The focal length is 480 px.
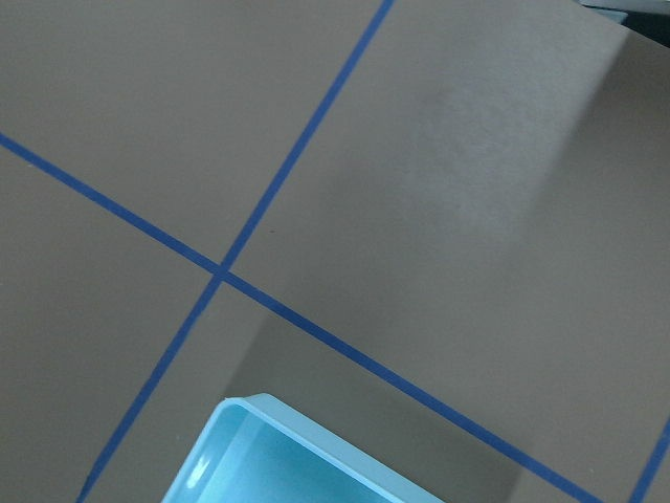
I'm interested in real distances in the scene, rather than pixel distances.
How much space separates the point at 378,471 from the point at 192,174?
31.1cm

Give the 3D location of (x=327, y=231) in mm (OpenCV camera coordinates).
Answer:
(-7, -17, 449)

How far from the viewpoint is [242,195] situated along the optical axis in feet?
1.495

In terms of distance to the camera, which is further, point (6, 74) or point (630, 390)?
point (6, 74)

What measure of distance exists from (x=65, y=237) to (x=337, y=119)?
0.280m

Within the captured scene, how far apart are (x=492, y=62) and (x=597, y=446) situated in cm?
36.2

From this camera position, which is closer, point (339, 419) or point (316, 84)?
point (339, 419)

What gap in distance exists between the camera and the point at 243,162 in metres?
0.460

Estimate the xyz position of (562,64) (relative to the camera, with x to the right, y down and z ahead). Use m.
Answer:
(0.219, -0.178, 0.463)

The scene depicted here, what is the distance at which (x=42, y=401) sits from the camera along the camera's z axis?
0.432 m

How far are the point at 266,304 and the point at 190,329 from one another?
7.3 centimetres

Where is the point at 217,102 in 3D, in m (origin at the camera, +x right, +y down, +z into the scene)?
(-0.115, -0.144, 0.470)

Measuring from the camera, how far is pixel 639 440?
1.357ft

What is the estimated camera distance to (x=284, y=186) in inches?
17.95

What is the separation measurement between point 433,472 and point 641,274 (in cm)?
25.6

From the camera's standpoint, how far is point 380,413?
0.425 meters

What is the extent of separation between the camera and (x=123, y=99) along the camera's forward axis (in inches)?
18.62

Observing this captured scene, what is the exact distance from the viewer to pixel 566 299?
0.433 metres

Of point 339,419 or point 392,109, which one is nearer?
point 339,419

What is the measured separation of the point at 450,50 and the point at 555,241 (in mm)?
208

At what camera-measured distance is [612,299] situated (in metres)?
0.431
